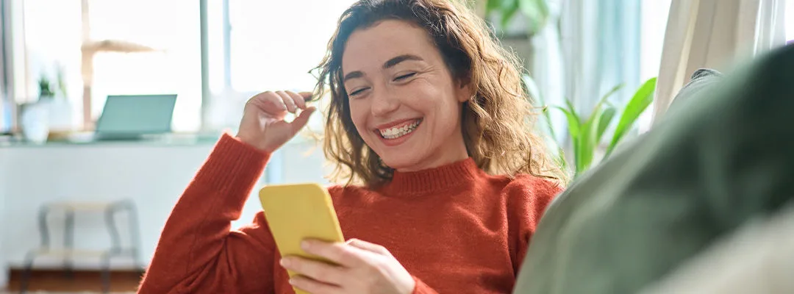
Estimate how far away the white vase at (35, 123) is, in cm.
446.9
